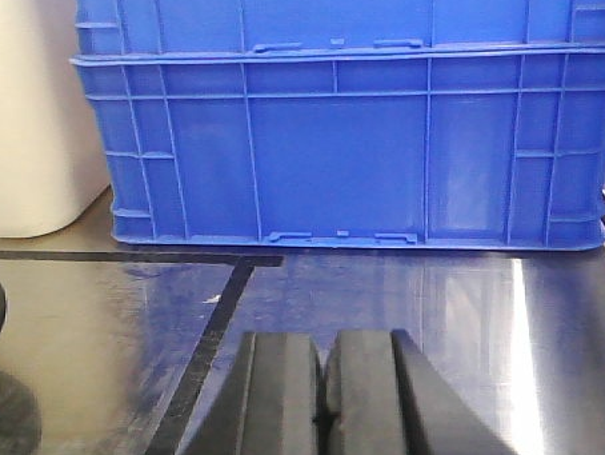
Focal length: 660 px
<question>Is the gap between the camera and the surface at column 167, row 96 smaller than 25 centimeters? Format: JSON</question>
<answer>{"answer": false}</answer>
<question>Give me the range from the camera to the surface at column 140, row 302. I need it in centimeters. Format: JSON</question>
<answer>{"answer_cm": 48.8}</answer>
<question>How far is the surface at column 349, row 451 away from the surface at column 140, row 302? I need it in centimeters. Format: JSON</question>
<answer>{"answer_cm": 42.3}</answer>
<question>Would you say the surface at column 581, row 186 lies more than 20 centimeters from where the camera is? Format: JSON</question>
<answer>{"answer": true}</answer>
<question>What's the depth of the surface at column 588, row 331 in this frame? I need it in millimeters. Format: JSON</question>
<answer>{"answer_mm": 417}</answer>
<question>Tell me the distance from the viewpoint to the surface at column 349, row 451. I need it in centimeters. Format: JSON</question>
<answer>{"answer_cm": 8.4}</answer>
